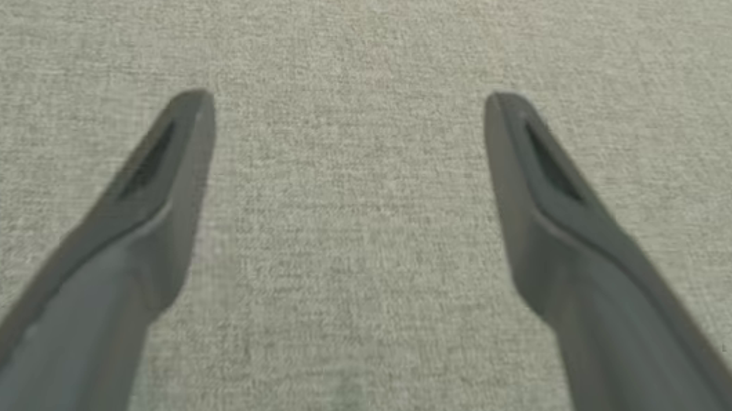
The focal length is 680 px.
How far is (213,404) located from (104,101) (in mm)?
83

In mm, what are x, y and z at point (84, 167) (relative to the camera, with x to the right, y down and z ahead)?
(-70, -9, 166)

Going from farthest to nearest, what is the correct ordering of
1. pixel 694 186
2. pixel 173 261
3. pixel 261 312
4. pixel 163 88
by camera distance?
1. pixel 694 186
2. pixel 163 88
3. pixel 261 312
4. pixel 173 261

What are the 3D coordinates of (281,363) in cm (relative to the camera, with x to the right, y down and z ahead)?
(-1.9, 3.5, 15.9)

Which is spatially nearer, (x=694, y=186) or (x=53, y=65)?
(x=53, y=65)

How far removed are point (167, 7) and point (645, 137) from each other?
0.525 feet

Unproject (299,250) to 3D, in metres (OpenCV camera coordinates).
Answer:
(-0.017, 0.011, 0.172)

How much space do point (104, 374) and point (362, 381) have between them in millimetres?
97

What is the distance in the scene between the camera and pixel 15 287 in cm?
14.9

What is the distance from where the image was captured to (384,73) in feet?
0.68

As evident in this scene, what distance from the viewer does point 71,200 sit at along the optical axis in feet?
0.53

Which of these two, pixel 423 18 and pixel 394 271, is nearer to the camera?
pixel 394 271

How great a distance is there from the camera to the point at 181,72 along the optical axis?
0.616 ft

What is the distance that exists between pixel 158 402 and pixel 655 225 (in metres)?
0.15

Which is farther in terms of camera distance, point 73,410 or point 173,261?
point 173,261

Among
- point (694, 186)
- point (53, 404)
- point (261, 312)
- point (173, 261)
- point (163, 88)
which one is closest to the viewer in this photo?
point (53, 404)

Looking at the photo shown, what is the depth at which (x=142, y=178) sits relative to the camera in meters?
0.09

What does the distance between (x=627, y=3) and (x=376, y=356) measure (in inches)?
7.34

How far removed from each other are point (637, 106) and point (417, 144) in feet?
0.28

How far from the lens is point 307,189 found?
0.18 m

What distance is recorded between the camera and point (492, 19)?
236 millimetres

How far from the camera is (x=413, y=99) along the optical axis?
0.676ft

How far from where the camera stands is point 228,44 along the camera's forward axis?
19.8 centimetres
